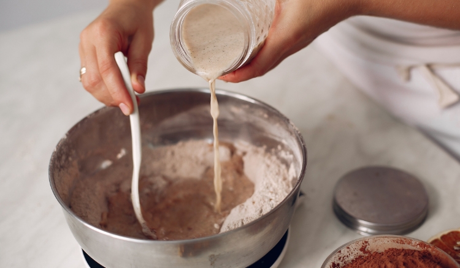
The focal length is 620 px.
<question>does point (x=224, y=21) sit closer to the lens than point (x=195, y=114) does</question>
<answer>Yes</answer>
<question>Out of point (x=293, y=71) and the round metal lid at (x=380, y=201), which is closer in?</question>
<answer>The round metal lid at (x=380, y=201)</answer>
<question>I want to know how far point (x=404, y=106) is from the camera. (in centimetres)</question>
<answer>Approx. 71.1 cm</answer>
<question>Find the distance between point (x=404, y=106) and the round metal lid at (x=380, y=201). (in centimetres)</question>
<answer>Approx. 16.7 cm</answer>
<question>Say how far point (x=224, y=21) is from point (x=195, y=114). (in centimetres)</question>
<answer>Approx. 16.2 cm</answer>
